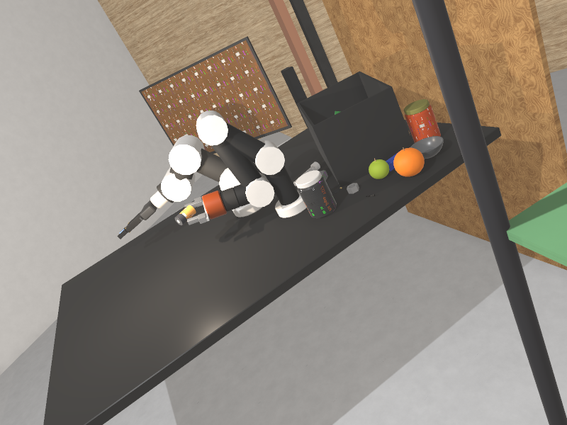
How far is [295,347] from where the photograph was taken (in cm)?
201.2

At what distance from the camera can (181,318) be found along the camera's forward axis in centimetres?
119.9

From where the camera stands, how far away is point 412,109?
135.1cm

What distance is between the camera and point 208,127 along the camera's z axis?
1.26 m

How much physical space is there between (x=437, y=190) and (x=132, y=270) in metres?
1.42

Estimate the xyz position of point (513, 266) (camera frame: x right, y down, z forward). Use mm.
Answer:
(188, 44, 365)

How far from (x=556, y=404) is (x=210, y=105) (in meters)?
1.59

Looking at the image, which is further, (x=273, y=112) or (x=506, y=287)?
(x=273, y=112)

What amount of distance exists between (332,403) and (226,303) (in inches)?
30.43

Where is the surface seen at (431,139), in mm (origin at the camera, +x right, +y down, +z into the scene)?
(450, -220, 1352)

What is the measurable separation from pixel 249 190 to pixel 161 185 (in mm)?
403

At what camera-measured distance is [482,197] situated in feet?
1.11

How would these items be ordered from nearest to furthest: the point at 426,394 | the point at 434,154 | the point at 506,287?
the point at 506,287
the point at 434,154
the point at 426,394

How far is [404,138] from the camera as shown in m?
1.38

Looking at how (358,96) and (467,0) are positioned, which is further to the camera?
(358,96)

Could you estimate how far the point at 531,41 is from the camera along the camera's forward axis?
1265 millimetres

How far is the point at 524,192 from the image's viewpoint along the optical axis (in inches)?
64.60
